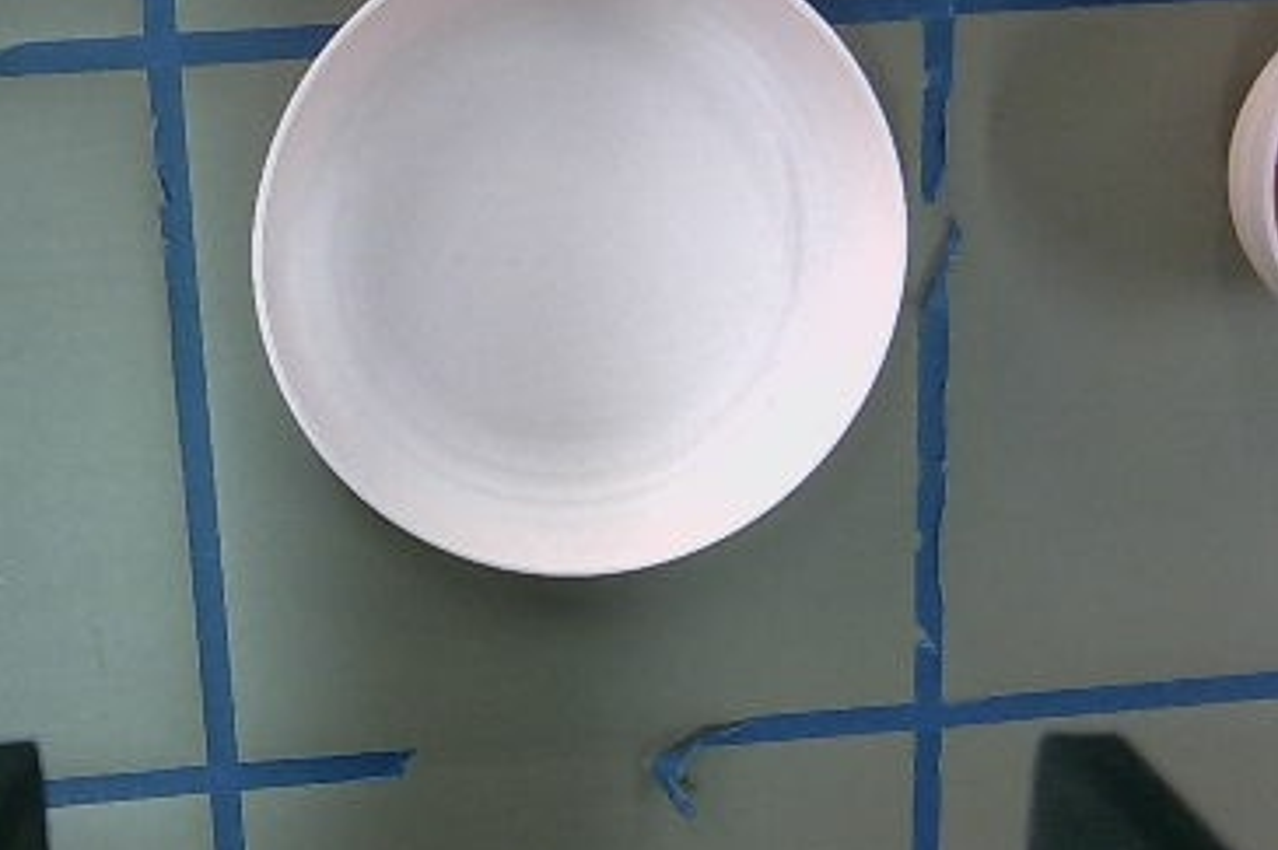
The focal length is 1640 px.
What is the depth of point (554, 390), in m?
0.519
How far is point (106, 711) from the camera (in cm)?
53.4
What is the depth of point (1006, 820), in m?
0.569
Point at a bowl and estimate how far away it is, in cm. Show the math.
Location: (586, 229)
Opposite edges: (253, 248), (905, 248)
Size in pixels = 905 - 253 = 652 px
True size ≈ 19.7 cm
Distance = focal length · true size / size in pixels = 1640 · 19.7 / 652 = 49.6 cm
